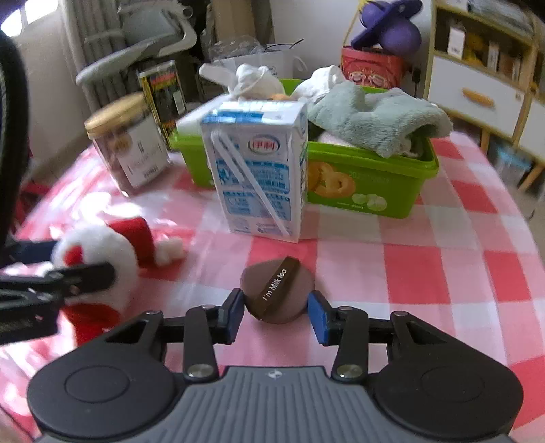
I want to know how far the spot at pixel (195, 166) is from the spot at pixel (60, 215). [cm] The distance is about 24.9 centimeters.
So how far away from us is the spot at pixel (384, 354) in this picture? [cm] I'd estimate 13.9 centimeters.
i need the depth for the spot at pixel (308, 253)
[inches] I'd estimate 7.9 inches.
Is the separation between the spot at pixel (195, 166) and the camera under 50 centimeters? Yes.
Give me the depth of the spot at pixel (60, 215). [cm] About 28.2 centimeters from the camera.
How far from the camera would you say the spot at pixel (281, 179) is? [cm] Close to 16.4 centimeters.
